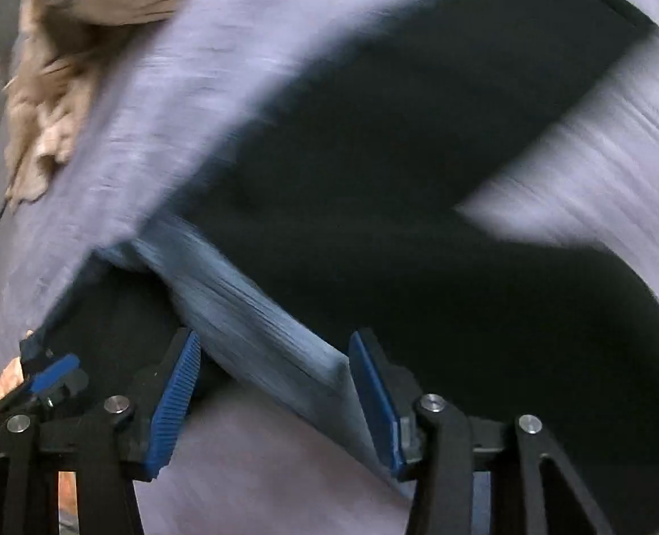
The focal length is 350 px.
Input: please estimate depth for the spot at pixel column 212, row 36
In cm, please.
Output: 24 centimetres
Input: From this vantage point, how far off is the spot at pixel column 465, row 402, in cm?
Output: 15 centimetres
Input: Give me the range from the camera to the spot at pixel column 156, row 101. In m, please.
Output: 0.29 metres
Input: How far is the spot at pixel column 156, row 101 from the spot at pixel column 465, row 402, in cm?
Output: 36 centimetres
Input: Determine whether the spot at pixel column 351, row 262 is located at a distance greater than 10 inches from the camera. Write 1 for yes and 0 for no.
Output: 0
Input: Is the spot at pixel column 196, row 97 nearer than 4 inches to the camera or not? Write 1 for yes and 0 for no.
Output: 0
